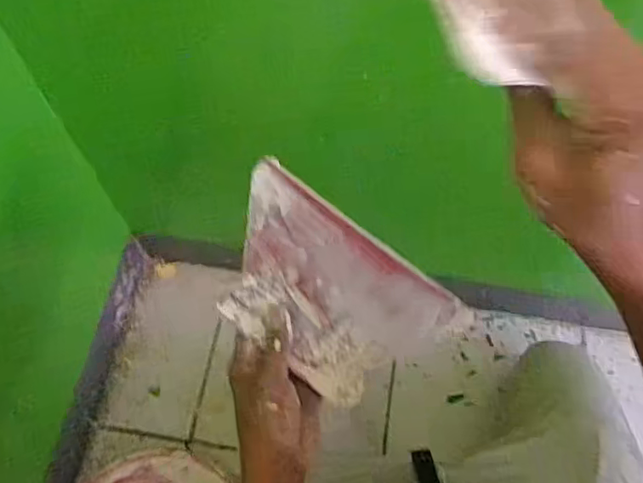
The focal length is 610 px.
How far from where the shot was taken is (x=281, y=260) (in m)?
0.522

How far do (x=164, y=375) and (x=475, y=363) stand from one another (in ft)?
1.725

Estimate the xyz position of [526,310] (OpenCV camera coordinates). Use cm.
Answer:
(34.5, 11.7, 103.1)

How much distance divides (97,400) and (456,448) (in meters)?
0.566

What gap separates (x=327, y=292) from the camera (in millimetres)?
521

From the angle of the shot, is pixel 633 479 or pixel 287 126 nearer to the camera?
pixel 633 479

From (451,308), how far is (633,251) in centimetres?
21.9

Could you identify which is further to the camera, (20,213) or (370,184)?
(370,184)

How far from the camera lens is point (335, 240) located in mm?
530

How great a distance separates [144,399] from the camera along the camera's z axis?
1020 millimetres

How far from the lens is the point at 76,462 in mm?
911

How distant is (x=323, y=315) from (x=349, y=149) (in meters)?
0.734

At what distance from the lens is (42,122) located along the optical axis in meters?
0.689

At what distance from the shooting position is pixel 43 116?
0.688m

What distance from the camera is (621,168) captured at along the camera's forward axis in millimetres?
280

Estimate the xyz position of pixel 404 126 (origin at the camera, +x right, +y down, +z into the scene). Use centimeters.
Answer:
(15.8, -22.0, 116.5)

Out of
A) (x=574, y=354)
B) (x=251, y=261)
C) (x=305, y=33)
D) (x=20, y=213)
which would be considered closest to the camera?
(x=251, y=261)

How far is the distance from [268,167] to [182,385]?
2.175ft

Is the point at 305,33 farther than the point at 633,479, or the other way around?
the point at 305,33

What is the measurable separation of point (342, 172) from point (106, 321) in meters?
0.526

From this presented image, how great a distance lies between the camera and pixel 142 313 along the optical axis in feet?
3.435

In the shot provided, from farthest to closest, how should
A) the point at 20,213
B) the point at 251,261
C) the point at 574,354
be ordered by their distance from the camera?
1. the point at 574,354
2. the point at 20,213
3. the point at 251,261

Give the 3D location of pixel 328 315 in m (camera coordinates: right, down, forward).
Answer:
(0.006, 0.063, 0.518)
